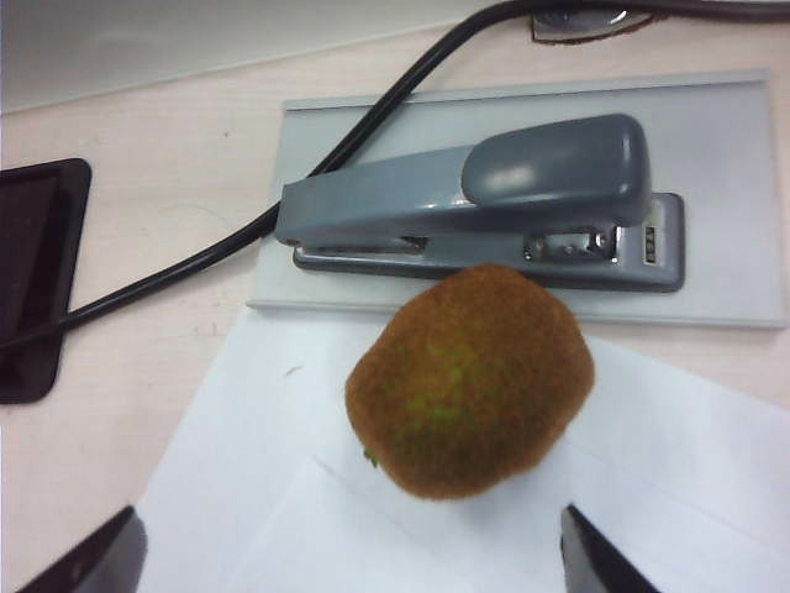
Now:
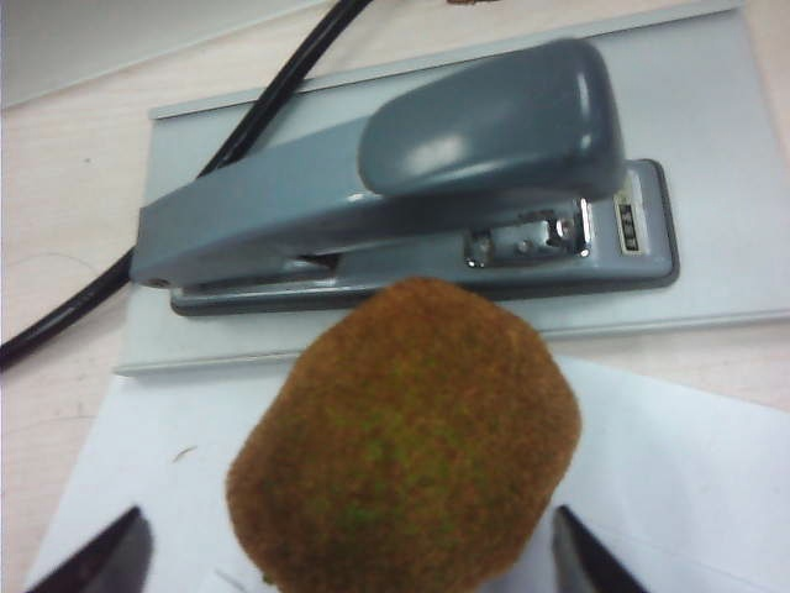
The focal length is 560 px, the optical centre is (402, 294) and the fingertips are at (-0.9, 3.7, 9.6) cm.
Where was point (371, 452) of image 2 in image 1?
[454, 375]
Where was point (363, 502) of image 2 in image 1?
[446, 405]
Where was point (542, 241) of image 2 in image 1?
[583, 247]
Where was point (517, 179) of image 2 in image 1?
[572, 207]
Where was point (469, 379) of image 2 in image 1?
[524, 337]
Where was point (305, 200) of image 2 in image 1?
[419, 199]
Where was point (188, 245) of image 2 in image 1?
[325, 219]
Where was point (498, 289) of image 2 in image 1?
[544, 278]
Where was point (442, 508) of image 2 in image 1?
[496, 417]
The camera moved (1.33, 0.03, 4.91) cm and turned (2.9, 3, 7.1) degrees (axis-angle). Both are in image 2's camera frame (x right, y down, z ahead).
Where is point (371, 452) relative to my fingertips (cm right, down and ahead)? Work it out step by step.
Match in image 1: (454, 375)
Lens distortion: small
With the camera's turn undone = (454, 375) rotated by (-2.9, -3, -7.1) degrees = (436, 398)
Disparity in x = 436 - 371 = 65 px
Pixels from centre = 436 - 402 = 34 px
Depth = (focal length * move right - pixels from centre * move ahead) / disparity = (560 * 1.33 - 34 * 4.91) / 65 = (744.8 - 166.94) / 65 = 577.86 / 65 = 8.9 cm
Right of the camera = (x - centre x) * depth / focal length = (371 - 402) * 8.9 / 560 = -0.5 cm
Down from the camera = (y - centre y) * depth / focal length = (452 - 294) * 8.9 / 560 = 2.5 cm
Offset = (right, down, depth) - fingertips = (-0.5, 2.5, 8.9) - (-0.9, 3.7, 9.6) = (0.4, -1.2, -0.7) cm
Between the fingers? maybe
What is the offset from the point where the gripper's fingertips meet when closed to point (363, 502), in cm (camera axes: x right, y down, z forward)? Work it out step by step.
Match in image 1: (446, 405)
Lens distortion: small
With the camera's turn undone = (446, 405) rotated by (-2.9, -3, -7.1) degrees = (432, 430)
Disparity in y = 430 - 502 = -72 px
Pixels from centre = 430 - 294 = 136 px
Depth = (focal length * move down - pixels from centre * move ahead) / disparity = (560 * 0.03 - 136 * 4.91) / (-72) = (16.8 - 667.76) / (-72) = -650.96 / (-72) = 9.0 cm
Right of the camera = (x - centre x) * depth / focal length = (363 - 402) * 9.0 / 560 = -0.6 cm
Down from the camera = (y - centre y) * depth / focal length = (502 - 294) * 9.0 / 560 = 3.3 cm
Offset = (right, down, depth) - fingertips = (-0.6, 3.3, 9.0) - (-0.9, 3.7, 9.6) = (0.3, -0.4, -0.6) cm
Between the fingers? yes
